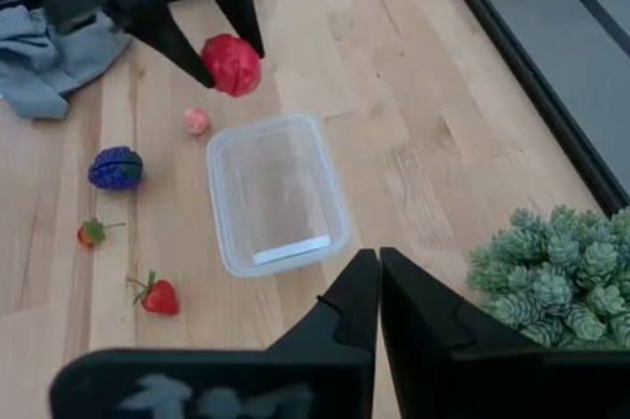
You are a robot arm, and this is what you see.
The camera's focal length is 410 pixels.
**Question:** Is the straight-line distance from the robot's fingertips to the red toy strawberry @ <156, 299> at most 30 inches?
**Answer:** Yes

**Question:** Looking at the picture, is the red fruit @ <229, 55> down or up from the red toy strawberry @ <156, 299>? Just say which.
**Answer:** up

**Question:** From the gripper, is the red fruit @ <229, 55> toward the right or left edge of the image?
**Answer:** left

